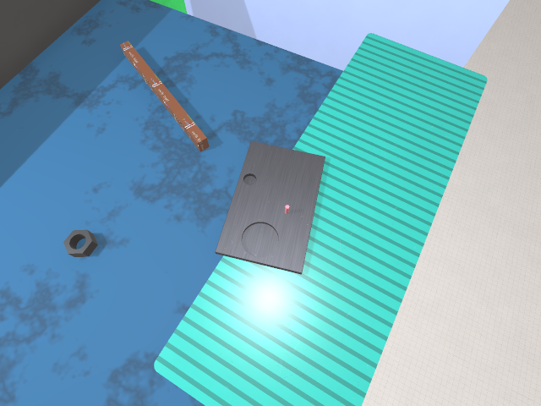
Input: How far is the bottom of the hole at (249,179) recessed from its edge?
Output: approx. 7 mm
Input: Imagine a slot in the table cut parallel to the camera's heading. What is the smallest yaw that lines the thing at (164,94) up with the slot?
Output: approx. 39°
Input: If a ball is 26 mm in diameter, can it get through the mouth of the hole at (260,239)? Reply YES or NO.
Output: YES
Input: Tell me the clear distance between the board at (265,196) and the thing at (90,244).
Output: approx. 161 mm
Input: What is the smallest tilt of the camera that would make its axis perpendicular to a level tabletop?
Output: approx. 25°
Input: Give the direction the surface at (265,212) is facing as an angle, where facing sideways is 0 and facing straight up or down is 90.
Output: approx. 90°
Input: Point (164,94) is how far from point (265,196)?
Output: approx. 239 mm
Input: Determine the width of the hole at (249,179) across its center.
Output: approx. 19 mm
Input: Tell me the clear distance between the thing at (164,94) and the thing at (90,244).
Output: approx. 191 mm
